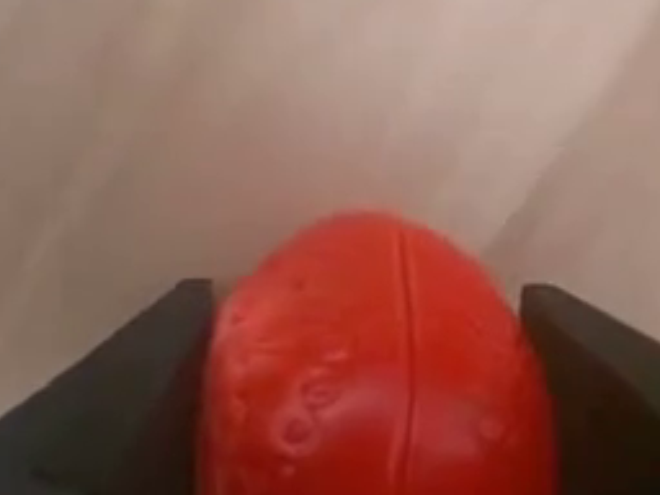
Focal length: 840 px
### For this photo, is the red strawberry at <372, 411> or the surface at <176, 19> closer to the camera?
red strawberry at <372, 411>

